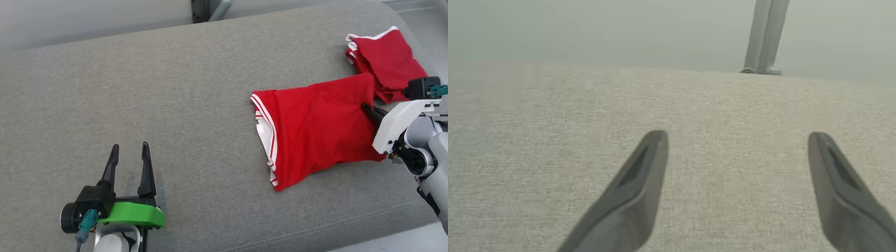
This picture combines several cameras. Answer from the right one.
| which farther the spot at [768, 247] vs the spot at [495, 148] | the spot at [495, 148] |
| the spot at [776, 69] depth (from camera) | 30.0 inches |
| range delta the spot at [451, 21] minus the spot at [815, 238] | 18.3 inches |
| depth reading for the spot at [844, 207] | 2.9 inches |
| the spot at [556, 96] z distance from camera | 13.2 inches |
